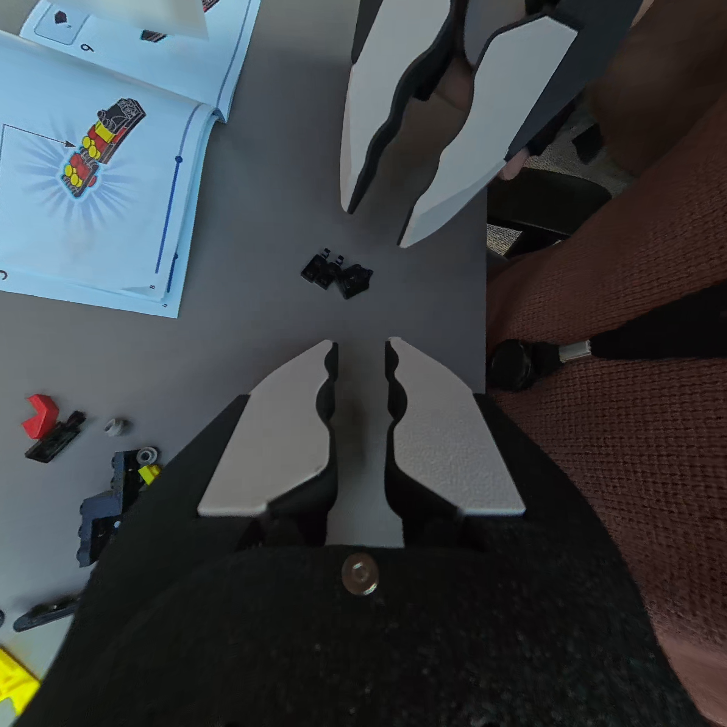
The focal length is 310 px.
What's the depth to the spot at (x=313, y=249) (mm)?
Close to 183 millimeters.
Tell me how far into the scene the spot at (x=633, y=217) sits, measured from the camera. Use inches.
Close to 6.4 inches.
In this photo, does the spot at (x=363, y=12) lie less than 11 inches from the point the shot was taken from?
yes
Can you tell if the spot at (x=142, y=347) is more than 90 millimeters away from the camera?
yes
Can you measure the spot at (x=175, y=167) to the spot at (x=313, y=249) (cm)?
Approximately 7.6 centimeters.
